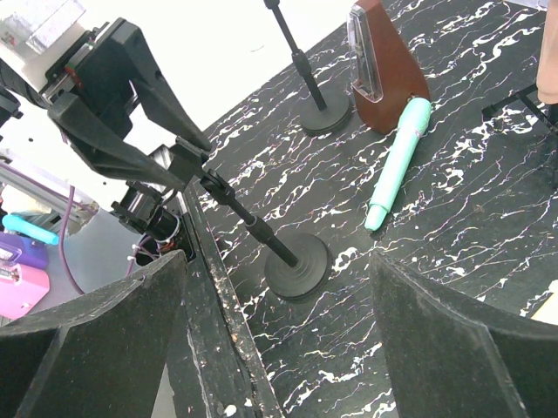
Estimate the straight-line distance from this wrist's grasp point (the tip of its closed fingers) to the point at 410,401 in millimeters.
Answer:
73

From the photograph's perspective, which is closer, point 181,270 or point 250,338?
point 181,270

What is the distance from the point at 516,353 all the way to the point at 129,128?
339 mm

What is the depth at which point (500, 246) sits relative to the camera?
41.8 centimetres

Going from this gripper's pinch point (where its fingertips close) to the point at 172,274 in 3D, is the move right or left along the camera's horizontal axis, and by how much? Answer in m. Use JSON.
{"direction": "left", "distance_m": 0.040}

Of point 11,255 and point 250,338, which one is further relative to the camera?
point 11,255

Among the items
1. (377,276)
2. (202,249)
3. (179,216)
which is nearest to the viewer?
(377,276)

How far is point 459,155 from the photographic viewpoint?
20.00 inches

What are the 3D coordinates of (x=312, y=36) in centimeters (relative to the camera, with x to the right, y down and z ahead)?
(8.5, -45.4, 87.4)

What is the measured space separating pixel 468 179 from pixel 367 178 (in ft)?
0.49

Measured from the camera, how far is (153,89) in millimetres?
283

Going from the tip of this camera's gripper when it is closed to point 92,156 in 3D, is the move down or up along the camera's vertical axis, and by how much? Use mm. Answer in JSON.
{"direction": "up", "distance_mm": 66}

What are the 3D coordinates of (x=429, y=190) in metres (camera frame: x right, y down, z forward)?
(0.221, -0.033, 0.502)

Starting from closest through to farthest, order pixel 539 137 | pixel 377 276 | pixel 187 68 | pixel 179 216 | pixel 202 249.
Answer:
pixel 377 276 < pixel 539 137 < pixel 202 249 < pixel 179 216 < pixel 187 68

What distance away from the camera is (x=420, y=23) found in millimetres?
706

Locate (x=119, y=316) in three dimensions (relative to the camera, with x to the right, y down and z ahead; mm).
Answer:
(-41, 27, 87)

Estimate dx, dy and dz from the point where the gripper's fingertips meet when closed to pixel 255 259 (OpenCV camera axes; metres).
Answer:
(-0.039, 0.061, 0.434)

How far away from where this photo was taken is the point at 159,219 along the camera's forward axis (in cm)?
65.7

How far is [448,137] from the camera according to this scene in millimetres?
534

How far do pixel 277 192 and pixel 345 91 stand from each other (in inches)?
10.30

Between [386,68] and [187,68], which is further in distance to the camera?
[187,68]

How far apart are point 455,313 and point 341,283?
1.374ft

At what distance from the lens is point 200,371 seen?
0.52m

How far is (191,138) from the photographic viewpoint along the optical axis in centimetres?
32.0

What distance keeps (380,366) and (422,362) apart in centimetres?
35.9

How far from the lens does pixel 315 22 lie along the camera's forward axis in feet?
2.81

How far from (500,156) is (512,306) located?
0.22 m
